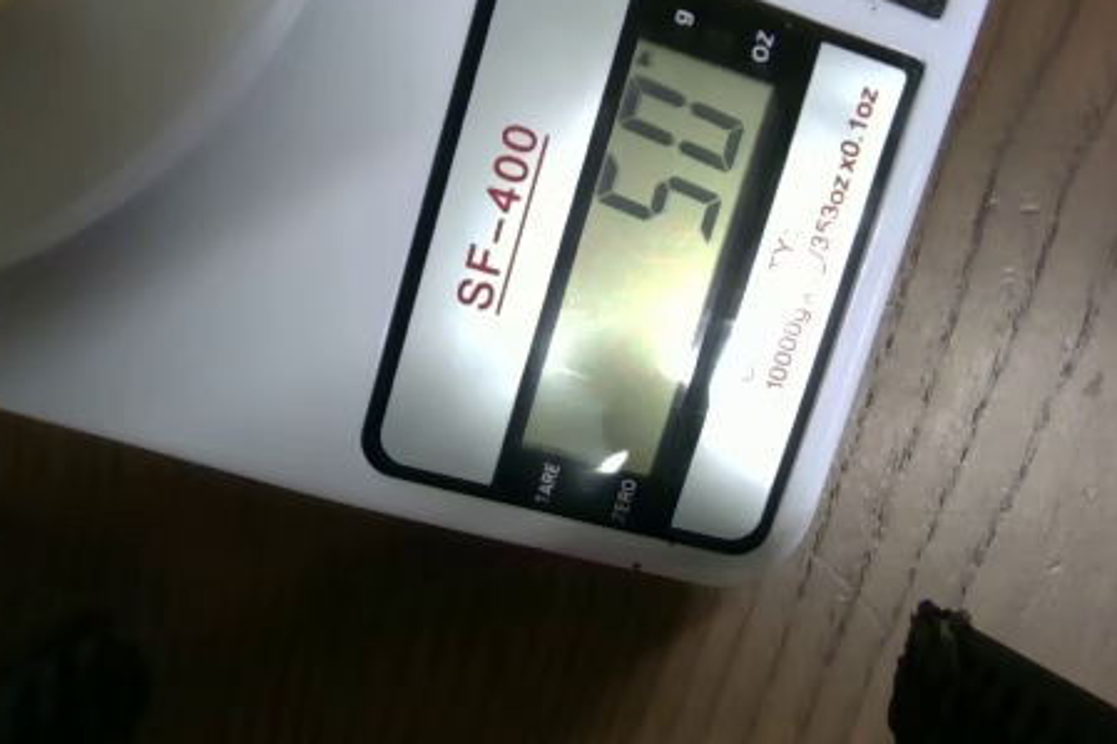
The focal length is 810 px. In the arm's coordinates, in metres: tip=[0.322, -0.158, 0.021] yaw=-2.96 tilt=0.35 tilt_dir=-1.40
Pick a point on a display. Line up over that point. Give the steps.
Display: at (660, 279)
Going straight down, the gripper lands at: (518, 575)
Error right in the picture ≈ 0.018 m
Error up in the picture ≈ 0.046 m
Picture right, in the arm's axes = (cos(yaw), sin(yaw)) = (cos(-2.96), sin(-2.96)) = (-0.984, -0.181)
Picture up, in the arm's axes = (-sin(yaw), cos(yaw)) = (0.181, -0.984)
Move = error right × picture right + error up × picture up = 0.018 × (-0.984, -0.181) + 0.046 × (0.181, -0.984) = (-0.009, -0.049) m
New position = tip + move = (0.322, -0.158) + (-0.009, -0.049) = (0.313, -0.207) m
Distance to move = √((-0.009)² + (-0.049)²) = 0.050 m
Lined up before moving (within 0.02 m)? 0.050 ≥ 0.02, so no
